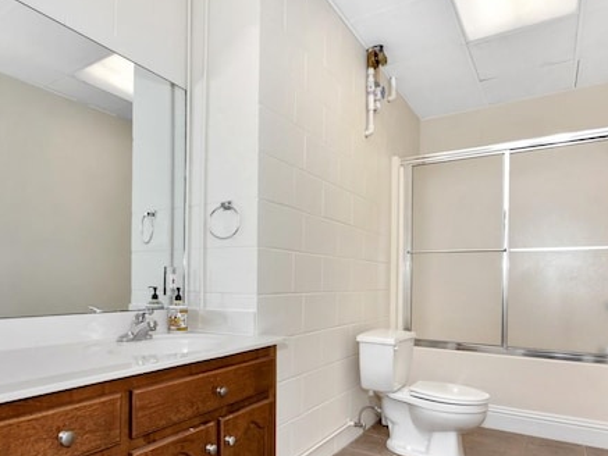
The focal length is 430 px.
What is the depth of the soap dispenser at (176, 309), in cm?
188.2
